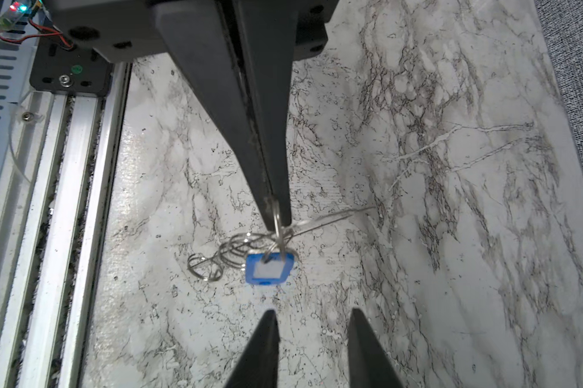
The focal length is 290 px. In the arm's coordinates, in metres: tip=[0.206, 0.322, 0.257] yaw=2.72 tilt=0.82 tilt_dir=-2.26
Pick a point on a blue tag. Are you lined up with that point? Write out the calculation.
Blue tag: pixel (272, 273)
Going straight down, the gripper lands at: (250, 281)
Offset right in the picture ≈ -0.007 m (as if seen from straight overhead; perspective puts the point's pixel right of the landing spot)
Offset up in the picture ≈ 0.014 m
Picture right, in the arm's axes = (cos(yaw), sin(yaw)) = (cos(2.72), sin(2.72)) = (-0.912, 0.409)
Picture up, in the arm's axes = (-sin(yaw), cos(yaw)) = (-0.409, -0.912)
Move = offset right * picture right + offset up * picture up = -0.007 * (-0.912, 0.409) + 0.014 * (-0.409, -0.912) = (0.001, -0.016) m
New position = tip + move = (0.206, 0.322) + (0.001, -0.016) = (0.207, 0.306) m
Distance to move = sqrt(0.001^2 + (-0.016)^2) = 0.016 m
Lined up (within 0.02 m)? 0.016 < 0.02, so yes
